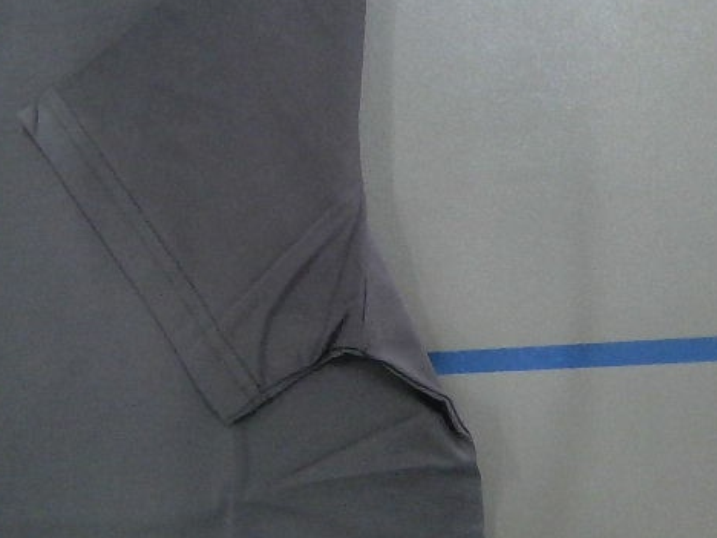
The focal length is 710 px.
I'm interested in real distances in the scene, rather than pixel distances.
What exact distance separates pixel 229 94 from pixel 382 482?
18.2cm

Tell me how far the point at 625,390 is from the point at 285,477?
5.78 inches

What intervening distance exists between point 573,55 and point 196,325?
199 mm

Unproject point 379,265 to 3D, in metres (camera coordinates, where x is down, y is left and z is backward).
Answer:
(-0.001, -0.009, -0.303)

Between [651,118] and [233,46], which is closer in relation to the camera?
[651,118]

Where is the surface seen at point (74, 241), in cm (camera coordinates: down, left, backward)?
(-1.3, 13.0, -32.2)

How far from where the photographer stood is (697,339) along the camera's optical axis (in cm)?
28.9

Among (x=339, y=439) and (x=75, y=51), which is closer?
(x=339, y=439)

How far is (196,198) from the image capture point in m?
0.315

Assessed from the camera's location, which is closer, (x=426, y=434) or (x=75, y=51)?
(x=426, y=434)

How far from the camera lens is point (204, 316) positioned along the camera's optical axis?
31.3 centimetres

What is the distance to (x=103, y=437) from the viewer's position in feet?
1.037

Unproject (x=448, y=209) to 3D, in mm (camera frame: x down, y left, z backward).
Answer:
(-26, -38, -303)

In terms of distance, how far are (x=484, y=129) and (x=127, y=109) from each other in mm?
161

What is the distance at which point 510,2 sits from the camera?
302 mm

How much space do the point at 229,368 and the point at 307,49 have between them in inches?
5.70

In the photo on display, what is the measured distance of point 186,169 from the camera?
0.316 m

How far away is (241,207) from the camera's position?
313 mm

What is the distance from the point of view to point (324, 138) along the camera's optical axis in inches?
12.20

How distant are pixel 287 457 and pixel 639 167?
0.630ft

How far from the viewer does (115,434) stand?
0.316 m
